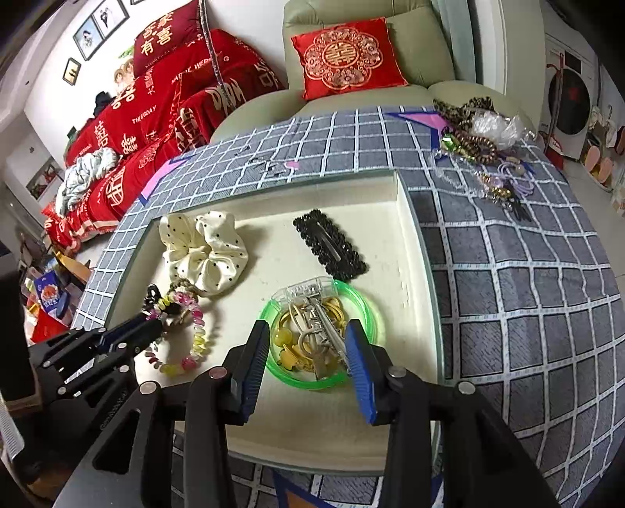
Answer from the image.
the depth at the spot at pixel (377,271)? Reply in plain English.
The spot at pixel (377,271) lies at roughly 17.4 cm from the camera.
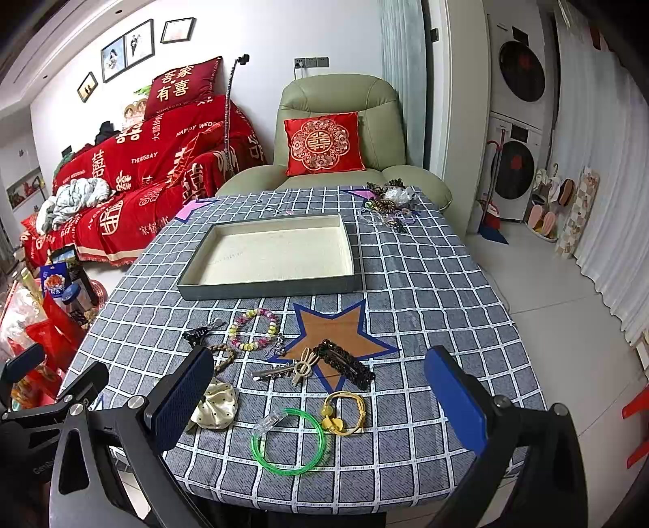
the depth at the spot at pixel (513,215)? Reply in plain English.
The spot at pixel (513,215) lies at roughly 158.8 cm from the camera.
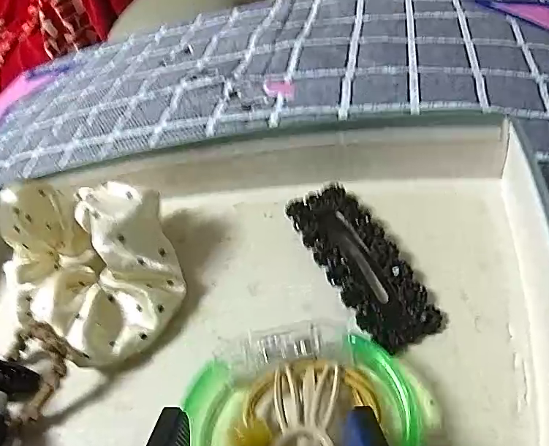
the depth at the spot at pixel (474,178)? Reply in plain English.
The spot at pixel (474,178) lies at roughly 18.7 cm from the camera.
